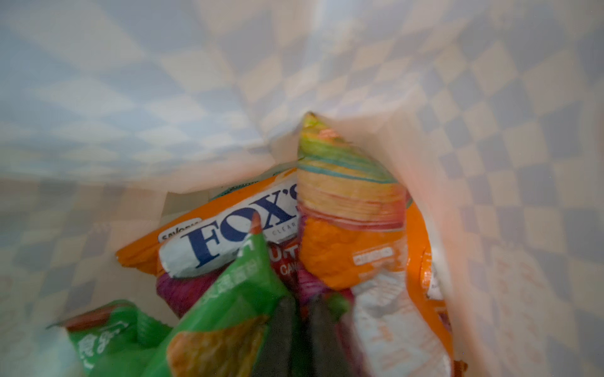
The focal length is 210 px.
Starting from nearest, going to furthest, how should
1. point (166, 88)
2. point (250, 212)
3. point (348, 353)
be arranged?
point (166, 88)
point (348, 353)
point (250, 212)

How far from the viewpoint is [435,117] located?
82mm

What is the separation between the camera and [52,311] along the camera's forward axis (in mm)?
85

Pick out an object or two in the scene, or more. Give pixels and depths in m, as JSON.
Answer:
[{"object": "green packet", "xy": [236, 293], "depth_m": 0.085}]

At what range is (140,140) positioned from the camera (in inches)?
2.77

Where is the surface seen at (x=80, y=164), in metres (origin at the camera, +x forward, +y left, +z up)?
(0.076, 0.079, 0.008)

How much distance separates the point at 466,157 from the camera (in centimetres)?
7.7

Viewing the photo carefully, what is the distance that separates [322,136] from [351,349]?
0.082 m

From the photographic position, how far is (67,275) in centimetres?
9.0

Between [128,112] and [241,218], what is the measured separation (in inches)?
2.89

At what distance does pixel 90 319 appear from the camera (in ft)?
0.314

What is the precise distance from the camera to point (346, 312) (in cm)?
8.7

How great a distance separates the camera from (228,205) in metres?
0.125

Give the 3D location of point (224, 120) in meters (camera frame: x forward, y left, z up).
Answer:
(0.072, 0.026, 0.022)

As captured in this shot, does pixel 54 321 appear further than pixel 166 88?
Yes

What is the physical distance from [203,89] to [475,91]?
0.260 ft

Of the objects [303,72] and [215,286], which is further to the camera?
[215,286]
